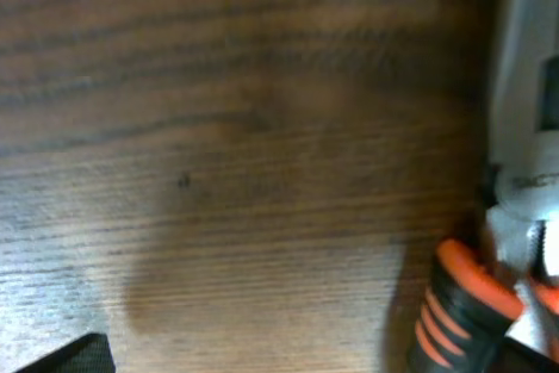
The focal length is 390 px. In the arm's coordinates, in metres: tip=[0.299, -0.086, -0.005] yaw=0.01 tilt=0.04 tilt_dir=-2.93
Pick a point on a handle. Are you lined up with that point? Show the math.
Handle: at (472, 309)
Going straight down, the gripper lands at: (298, 335)
Gap right in the picture ≈ 0.034 m
Gap up in the picture ≈ 0.024 m
Picture right, in the arm's axes = (cos(yaw), sin(yaw)) = (cos(0.01), sin(0.01)) = (1.000, 0.010)
Picture up, in the arm's axes = (-sin(yaw), cos(yaw)) = (-0.010, 1.000)
Move = gap right × picture right + gap up × picture up = 0.034 × (1.000, 0.010) + 0.024 × (-0.010, 1.000) = (0.034, 0.024) m
Goal = tip + move = (0.299, -0.086) + (0.034, 0.024) = (0.333, -0.062) m
Distance to move = √(0.034² + 0.024²) = 0.042 m
Lined up (within 0.02 m)? 0.042 ≥ 0.02, so no
